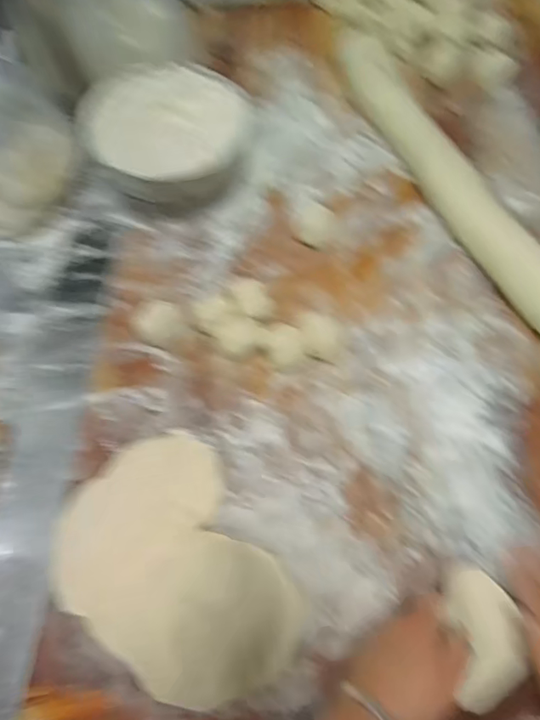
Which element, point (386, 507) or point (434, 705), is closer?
point (434, 705)

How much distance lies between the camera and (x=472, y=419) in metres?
0.523

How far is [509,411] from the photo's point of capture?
0.525m

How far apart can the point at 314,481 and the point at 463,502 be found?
145 mm

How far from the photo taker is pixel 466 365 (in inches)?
21.68

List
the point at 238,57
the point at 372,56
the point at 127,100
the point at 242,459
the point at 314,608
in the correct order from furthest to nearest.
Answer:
the point at 238,57 → the point at 372,56 → the point at 127,100 → the point at 242,459 → the point at 314,608

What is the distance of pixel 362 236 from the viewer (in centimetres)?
62.5

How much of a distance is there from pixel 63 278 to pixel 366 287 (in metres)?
0.369

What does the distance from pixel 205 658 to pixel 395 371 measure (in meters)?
0.330

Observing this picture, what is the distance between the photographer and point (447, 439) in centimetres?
51.5

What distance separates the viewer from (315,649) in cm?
44.2

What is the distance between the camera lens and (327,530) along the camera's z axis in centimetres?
48.2

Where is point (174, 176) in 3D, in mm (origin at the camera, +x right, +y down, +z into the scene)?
(-114, -220, 602)

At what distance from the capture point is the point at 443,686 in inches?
13.76

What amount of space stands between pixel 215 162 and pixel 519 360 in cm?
42.5

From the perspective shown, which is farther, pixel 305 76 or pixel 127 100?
pixel 305 76

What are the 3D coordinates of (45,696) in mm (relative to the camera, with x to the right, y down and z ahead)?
(-192, 288, 429)

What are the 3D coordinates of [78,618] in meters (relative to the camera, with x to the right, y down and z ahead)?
(-0.171, 0.231, 0.448)

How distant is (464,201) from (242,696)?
0.575m

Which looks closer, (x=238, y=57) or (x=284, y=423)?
(x=284, y=423)

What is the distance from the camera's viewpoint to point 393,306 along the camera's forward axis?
585mm

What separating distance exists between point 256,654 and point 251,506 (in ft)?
0.413

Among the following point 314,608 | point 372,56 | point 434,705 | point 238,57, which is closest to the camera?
point 434,705
